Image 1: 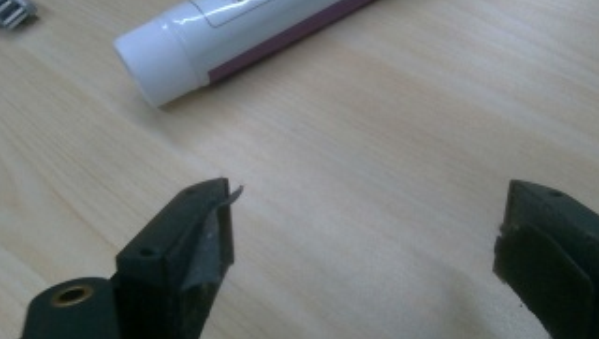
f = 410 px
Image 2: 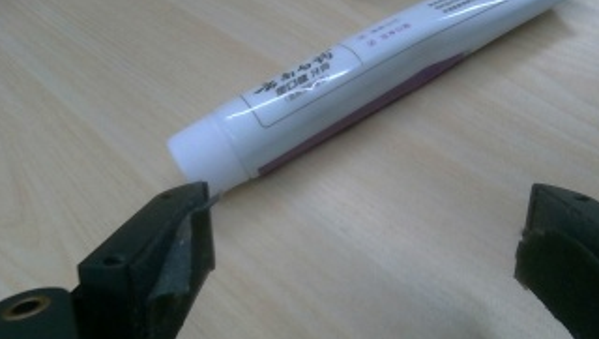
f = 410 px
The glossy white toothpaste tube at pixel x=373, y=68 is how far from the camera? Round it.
Approx. 6 inches
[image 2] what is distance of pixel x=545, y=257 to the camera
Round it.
Approx. 3 inches
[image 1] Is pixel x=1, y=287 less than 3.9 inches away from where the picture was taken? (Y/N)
N
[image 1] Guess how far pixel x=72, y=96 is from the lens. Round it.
Approx. 7 inches
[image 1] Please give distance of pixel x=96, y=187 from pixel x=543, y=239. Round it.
Approx. 6 inches
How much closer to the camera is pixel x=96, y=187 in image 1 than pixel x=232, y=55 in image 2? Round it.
2 inches
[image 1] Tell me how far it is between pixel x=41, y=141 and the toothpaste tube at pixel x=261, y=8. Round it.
Approx. 4 inches
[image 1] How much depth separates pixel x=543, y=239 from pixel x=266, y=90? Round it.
Approx. 4 inches
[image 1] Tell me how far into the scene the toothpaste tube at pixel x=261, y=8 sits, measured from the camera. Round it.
Approx. 6 inches
